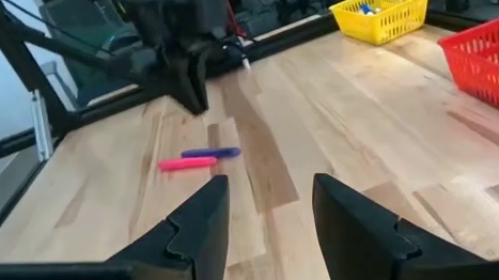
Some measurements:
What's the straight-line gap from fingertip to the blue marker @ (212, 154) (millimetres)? The blue marker @ (212, 154) is 350 millimetres away.
